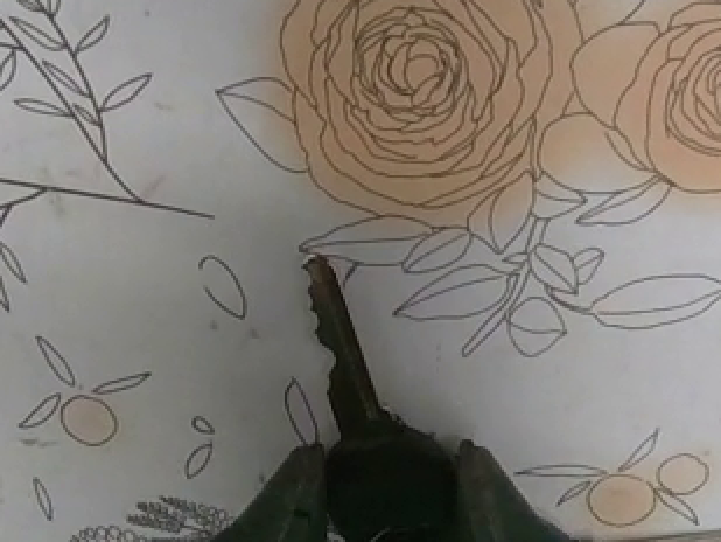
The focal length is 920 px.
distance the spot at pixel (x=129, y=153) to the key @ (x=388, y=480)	6.3 cm.
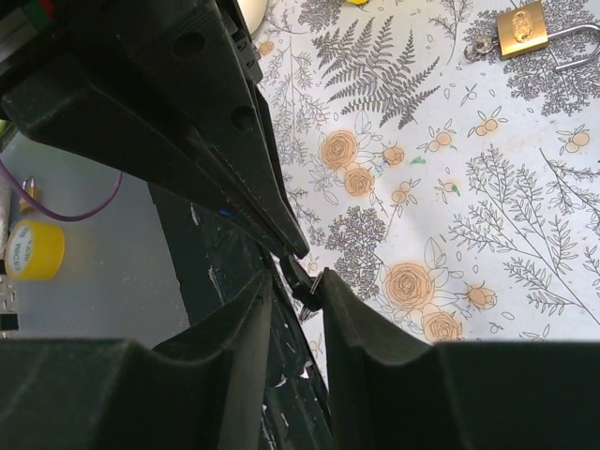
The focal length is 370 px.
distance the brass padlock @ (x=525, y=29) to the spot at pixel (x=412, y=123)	10.7 cm.
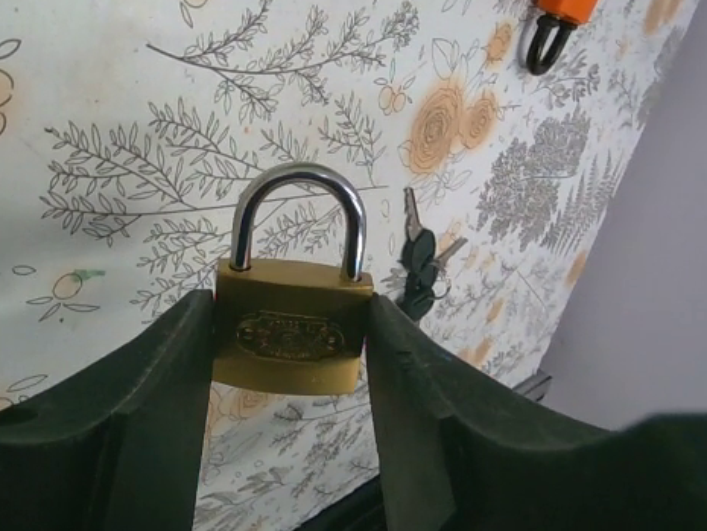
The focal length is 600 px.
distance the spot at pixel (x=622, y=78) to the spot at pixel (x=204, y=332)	43.0 cm.
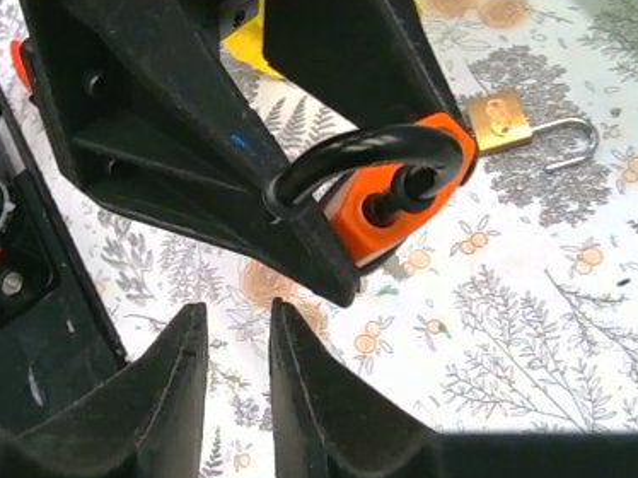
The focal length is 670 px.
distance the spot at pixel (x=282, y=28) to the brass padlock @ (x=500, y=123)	25.2 cm.
